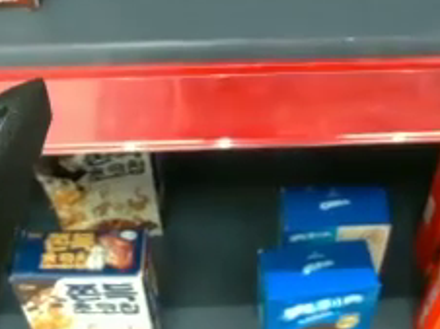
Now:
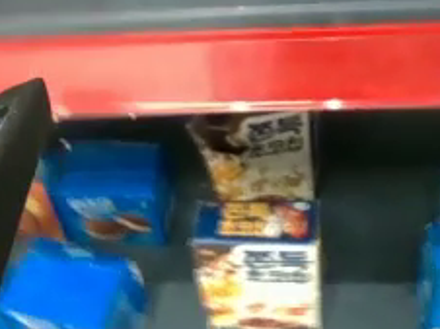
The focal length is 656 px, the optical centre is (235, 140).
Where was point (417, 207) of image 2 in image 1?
[259, 227]
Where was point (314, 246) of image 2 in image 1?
[138, 277]
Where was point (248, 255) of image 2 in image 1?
[71, 289]
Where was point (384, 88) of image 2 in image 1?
[152, 130]
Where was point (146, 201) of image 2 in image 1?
out of view
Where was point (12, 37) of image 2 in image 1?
out of view
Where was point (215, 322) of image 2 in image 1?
out of view
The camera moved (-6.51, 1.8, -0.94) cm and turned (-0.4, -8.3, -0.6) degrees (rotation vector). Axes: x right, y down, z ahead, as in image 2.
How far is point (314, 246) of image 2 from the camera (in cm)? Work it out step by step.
Match in image 1: (138, 277)
Lens distortion: small
Corrected for the turn = (138, 277) rotated by (0.4, 8.3, 0.6) degrees = (232, 270)
Parallax in x = 232 - 314 = -82 px
Pixels from centre = 232 - 235 = -3 px
Depth = (focal length * move right - pixels from centre * move ahead) / parallax = (656 * (-6.51) - (-3) * (-0.94)) / (-82) = (-4270.56 - 2.82) / (-82) = -4273.38 / (-82) = 52.1 cm
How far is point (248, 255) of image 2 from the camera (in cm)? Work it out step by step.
Match in image 1: (71, 289)
Lens distortion: small
Corrected for the turn = (71, 289) rotated by (0.4, 8.3, 0.6) degrees = (168, 279)
Parallax in x = 168 - 248 = -80 px
Pixels from centre = 168 - 235 = -67 px
Depth = (focal length * move right - pixels from centre * move ahead) / parallax = (656 * (-6.51) - (-67) * (-0.94)) / (-80) = (-4270.56 - 62.98) / (-80) = -4333.54 / (-80) = 54.2 cm
